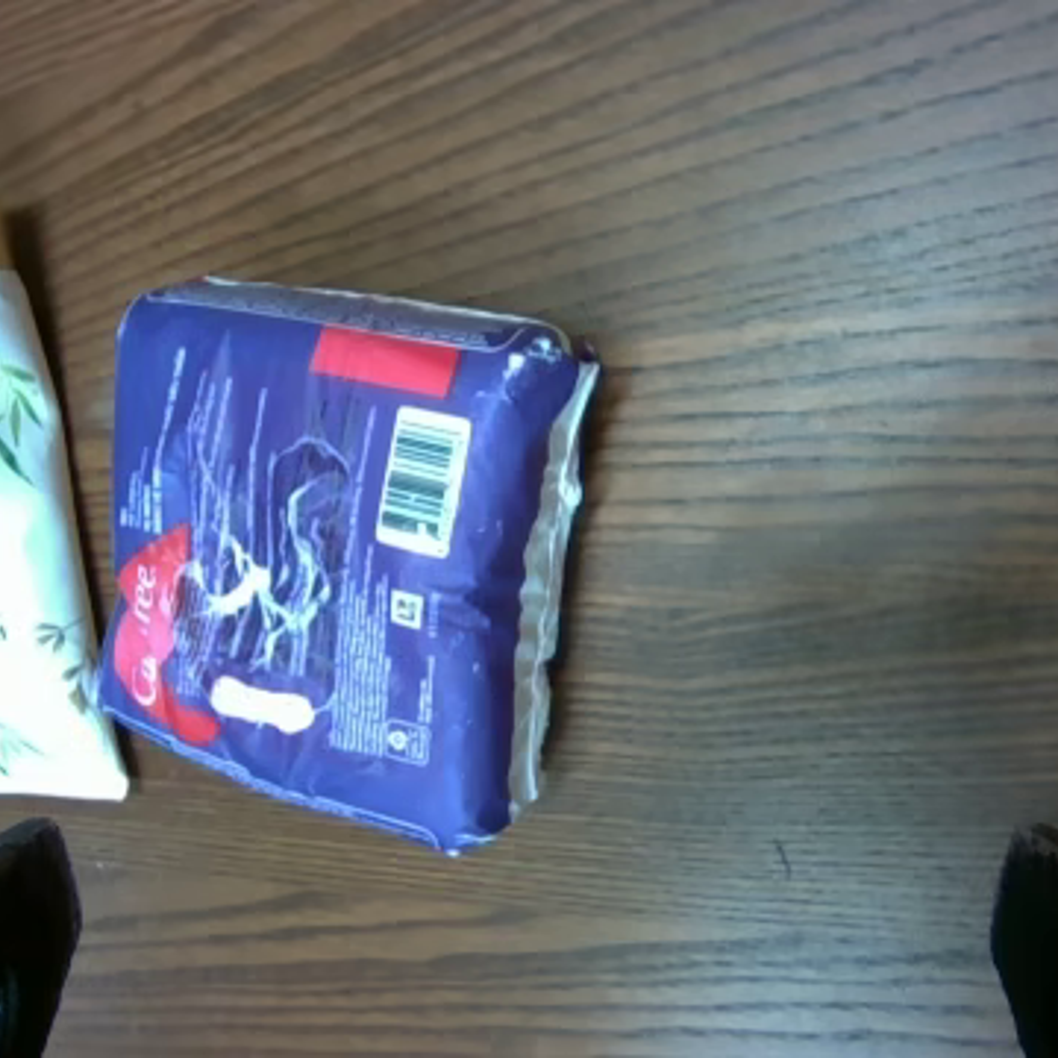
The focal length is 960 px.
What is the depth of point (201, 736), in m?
0.257
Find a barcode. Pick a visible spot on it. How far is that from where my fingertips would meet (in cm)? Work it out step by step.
Where the fingertips would meet: at (527, 874), depth: about 9.5 cm
Barcode: at (424, 474), depth: about 22.4 cm
Forward = object depth - fingertip depth = 22.4 - 9.5 = 12.9 cm
Right of the fingertips: about -2.4 cm
Down from the fingertips: about -4.6 cm
Total distance = sqrt(forward^2 + right^2 + down^2) = sqrt(12.9^2 + (-2.4)^2 + (-4.6)^2) = 13.9 cm
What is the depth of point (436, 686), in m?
0.230
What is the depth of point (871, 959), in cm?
25.3
